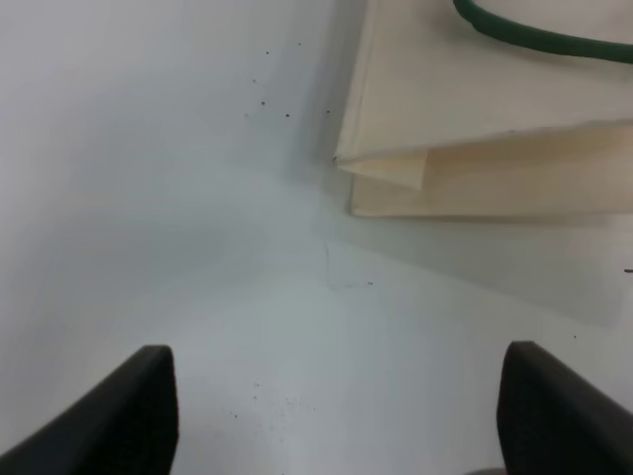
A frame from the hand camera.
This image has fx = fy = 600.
(1) Identify whichever of the surface at column 127, row 272 and the surface at column 222, row 94 lies farther from the camera.
Solution: Depth comparison of the surface at column 127, row 272 and the surface at column 222, row 94: the farther is the surface at column 222, row 94.
(2) Find the depth of the surface at column 343, row 357. Give it in inches.
Solution: Seen from the camera, the surface at column 343, row 357 lies at a depth of 13.1 inches.
(3) Which one is more distant from the lens: the surface at column 156, row 290 or the surface at column 370, row 38?
Solution: As for the surface at column 156, row 290 and the surface at column 370, row 38, the farther away is the surface at column 370, row 38.
(4) Say the depth of the surface at column 340, row 391. Give it in inches.
Solution: Judging by eye, the surface at column 340, row 391 is 12.7 inches from the camera.
(5) Roughly how far is the surface at column 329, row 123 from the surface at column 127, row 272 in the actual scene? Give it in inches.
Solution: The straight-line distance between the surface at column 329, row 123 and the surface at column 127, row 272 is 6.8 inches.
(6) In this picture, how far from the camera is the surface at column 329, row 123? Give it in inches.
Solution: The camera sees the surface at column 329, row 123 at a depth of 16.7 inches.
